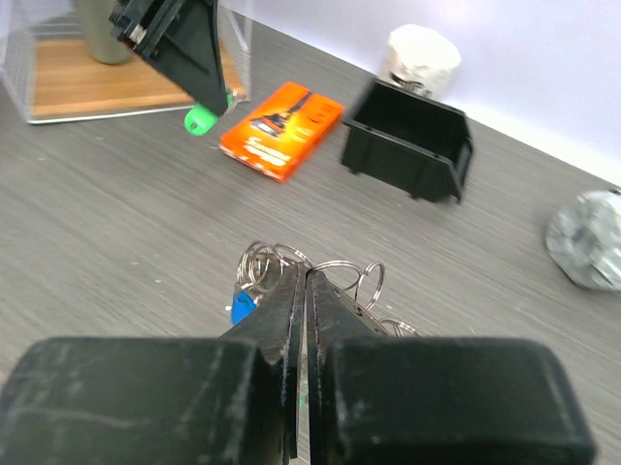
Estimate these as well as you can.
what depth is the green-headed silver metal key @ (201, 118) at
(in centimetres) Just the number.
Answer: 32.3
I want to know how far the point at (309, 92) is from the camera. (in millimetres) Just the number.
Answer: 591
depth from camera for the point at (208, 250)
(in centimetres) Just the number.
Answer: 42.8
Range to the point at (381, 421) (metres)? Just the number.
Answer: 0.030
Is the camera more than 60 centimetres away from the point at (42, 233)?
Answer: No
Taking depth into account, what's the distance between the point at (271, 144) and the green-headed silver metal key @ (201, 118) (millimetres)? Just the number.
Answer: 193
